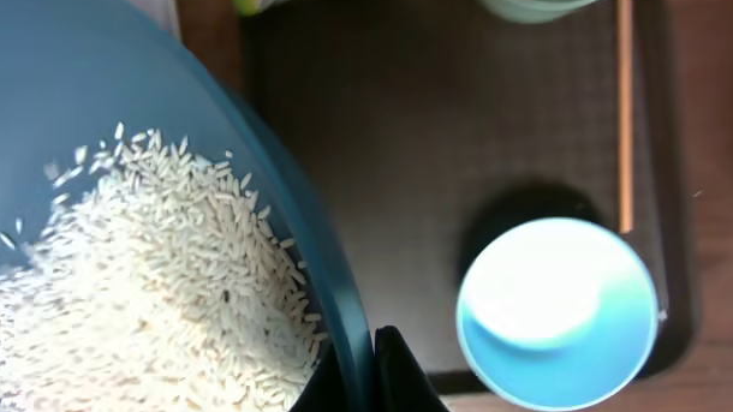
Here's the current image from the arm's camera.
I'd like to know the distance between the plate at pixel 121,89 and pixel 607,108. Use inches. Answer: 11.8 inches.
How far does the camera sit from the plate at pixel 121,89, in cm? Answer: 11.0 centimetres.
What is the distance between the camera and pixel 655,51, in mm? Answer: 276 millimetres.
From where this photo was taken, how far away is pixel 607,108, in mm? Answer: 281 millimetres.
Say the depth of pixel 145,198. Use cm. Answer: 12.5 centimetres.
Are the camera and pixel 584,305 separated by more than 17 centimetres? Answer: Yes.
